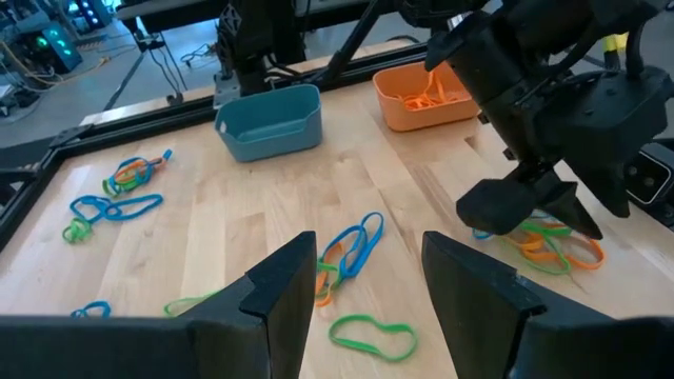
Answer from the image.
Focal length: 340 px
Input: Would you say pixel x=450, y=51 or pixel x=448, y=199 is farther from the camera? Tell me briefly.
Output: Pixel x=448, y=199.
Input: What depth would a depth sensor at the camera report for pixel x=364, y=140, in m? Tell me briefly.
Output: Its depth is about 0.498 metres.
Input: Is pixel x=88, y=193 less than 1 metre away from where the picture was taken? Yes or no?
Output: Yes
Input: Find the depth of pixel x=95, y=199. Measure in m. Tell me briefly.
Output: 0.481 metres.
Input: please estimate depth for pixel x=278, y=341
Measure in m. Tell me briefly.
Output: 0.064 metres or so.
